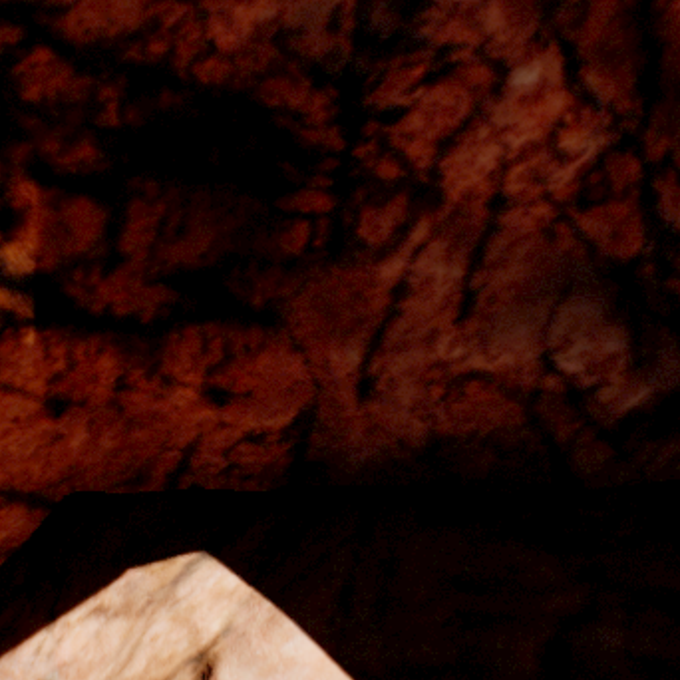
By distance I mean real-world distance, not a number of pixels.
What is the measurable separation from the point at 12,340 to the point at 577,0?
4223 mm

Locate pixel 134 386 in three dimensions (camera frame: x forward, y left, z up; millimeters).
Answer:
(4660, 1568, -364)

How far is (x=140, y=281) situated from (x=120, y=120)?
1107mm

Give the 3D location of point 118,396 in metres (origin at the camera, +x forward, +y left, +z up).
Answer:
(4.68, 1.70, -0.44)

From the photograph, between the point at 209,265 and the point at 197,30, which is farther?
the point at 209,265

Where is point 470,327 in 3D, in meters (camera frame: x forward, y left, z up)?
(4.61, -0.89, 0.07)

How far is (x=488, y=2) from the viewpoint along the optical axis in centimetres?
429

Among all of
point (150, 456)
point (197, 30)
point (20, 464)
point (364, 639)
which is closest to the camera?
point (364, 639)

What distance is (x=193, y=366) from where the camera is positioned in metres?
4.71

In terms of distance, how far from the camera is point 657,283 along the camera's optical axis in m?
4.54

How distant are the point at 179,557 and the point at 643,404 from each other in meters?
3.47

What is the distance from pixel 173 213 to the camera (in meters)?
4.76

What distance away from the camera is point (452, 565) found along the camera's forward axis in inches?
162

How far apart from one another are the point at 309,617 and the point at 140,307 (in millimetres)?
2511

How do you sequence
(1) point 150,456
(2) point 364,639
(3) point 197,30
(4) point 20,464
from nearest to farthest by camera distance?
(2) point 364,639 < (3) point 197,30 < (4) point 20,464 < (1) point 150,456

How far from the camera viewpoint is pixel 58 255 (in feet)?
13.7

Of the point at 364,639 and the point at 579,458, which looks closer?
the point at 364,639

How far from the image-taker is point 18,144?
3.90 metres

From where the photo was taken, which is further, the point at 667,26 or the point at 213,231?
the point at 213,231

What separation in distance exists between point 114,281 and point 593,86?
351 centimetres

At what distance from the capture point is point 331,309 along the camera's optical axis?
4829 mm

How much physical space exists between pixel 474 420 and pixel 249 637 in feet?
7.12

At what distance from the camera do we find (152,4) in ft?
13.6
